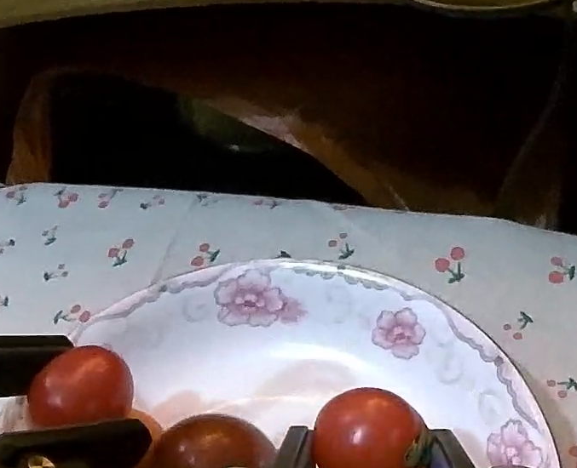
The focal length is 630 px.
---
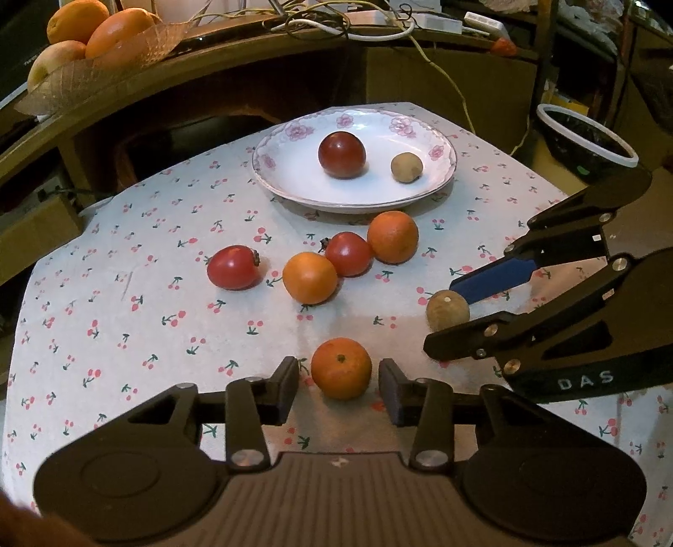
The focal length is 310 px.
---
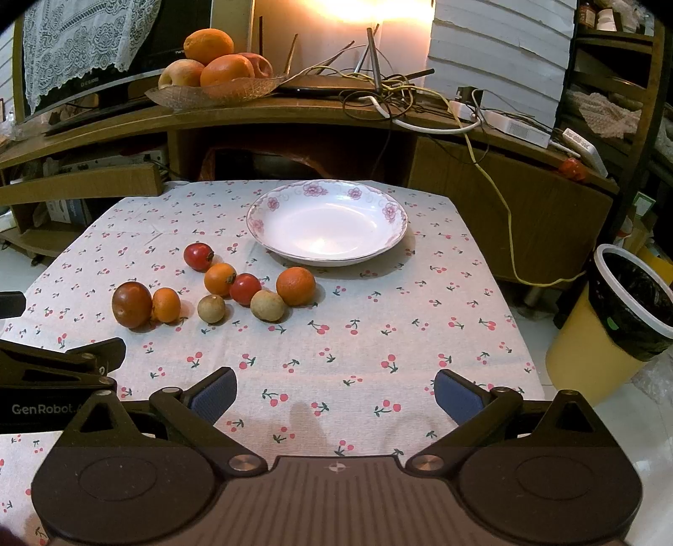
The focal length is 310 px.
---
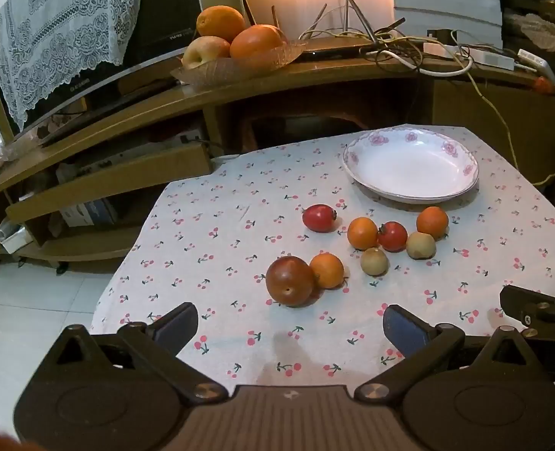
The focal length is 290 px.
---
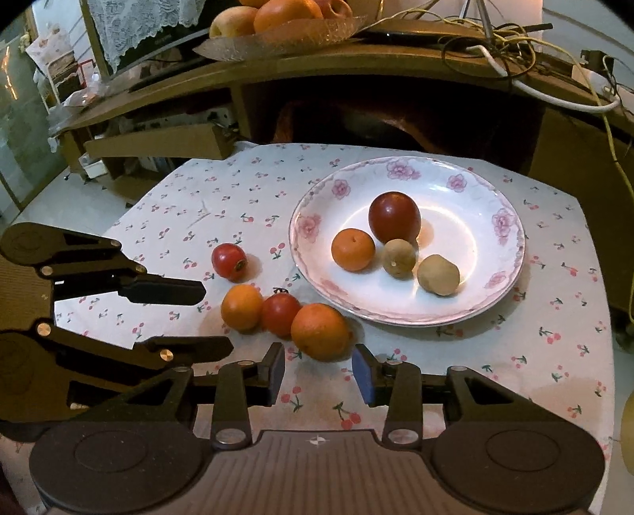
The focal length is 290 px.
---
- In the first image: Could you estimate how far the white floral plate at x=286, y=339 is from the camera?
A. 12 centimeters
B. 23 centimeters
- B.
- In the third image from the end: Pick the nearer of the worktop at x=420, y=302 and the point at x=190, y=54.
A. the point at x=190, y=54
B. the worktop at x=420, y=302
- B.
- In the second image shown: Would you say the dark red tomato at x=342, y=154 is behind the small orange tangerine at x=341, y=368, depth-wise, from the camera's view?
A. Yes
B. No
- A.
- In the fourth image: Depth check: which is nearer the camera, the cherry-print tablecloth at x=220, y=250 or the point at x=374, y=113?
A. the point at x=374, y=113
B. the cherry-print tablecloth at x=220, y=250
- B.
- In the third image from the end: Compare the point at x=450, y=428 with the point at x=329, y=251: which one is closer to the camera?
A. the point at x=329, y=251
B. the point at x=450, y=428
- B.
